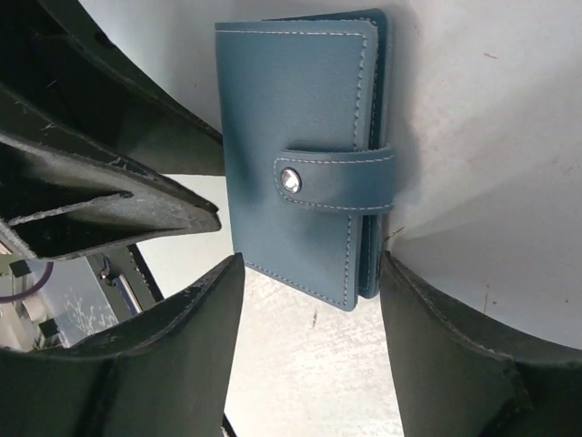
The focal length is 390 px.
The left-right offset of the strap with respect to the end effector is 1 cm right.
The gap from the gripper tips to the metal snap stud is around 3 cm.
The forward distance from the fingertips along the gripper's pointing direction to the strap is 1 cm.
